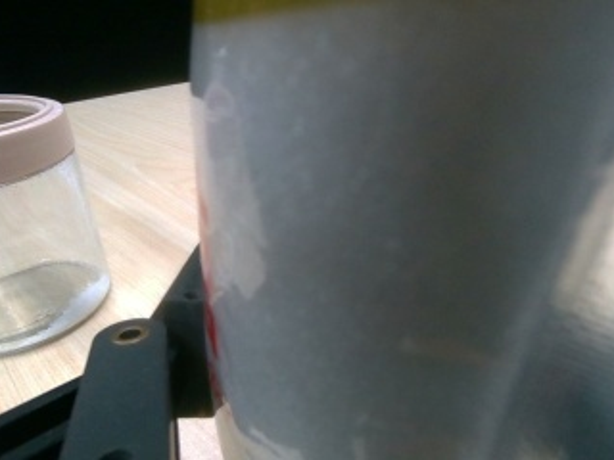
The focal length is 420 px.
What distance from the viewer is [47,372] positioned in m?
0.17

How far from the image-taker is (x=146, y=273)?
0.756 feet

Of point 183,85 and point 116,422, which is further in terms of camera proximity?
point 183,85

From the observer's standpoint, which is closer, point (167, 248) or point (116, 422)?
point (116, 422)

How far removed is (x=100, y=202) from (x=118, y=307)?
5.40 inches

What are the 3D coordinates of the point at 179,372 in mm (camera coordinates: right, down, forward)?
(-22, 25, 71)

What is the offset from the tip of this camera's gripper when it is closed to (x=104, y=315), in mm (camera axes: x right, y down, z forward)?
(-105, 35, 87)

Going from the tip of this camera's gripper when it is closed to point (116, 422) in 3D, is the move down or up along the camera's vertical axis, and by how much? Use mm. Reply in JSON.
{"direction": "down", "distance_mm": 17}

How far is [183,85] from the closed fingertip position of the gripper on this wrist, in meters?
0.64

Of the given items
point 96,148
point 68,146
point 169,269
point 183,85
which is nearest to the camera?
point 68,146

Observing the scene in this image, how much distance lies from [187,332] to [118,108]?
557 mm

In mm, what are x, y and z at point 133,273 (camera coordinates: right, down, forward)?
(-97, 24, 231)

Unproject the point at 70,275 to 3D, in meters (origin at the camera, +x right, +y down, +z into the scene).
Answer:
(-0.104, 0.020, 0.181)

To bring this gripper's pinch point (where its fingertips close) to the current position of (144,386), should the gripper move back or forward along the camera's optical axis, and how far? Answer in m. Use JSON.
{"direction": "back", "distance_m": 0.055}

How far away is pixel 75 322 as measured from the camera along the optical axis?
0.19m

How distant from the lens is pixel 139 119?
19.65 inches

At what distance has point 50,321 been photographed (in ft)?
0.59

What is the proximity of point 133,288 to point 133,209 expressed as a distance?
0.323ft

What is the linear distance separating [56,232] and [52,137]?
3.9 cm

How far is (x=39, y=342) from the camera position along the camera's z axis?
179 millimetres

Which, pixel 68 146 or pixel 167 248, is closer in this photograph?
pixel 68 146

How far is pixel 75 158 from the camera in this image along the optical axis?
18.3 cm

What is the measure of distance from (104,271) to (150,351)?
6.33 inches

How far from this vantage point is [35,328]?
17.6cm

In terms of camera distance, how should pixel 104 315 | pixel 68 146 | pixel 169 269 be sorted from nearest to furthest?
1. pixel 68 146
2. pixel 104 315
3. pixel 169 269

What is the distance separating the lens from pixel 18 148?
0.483 feet

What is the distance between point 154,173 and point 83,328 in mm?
193
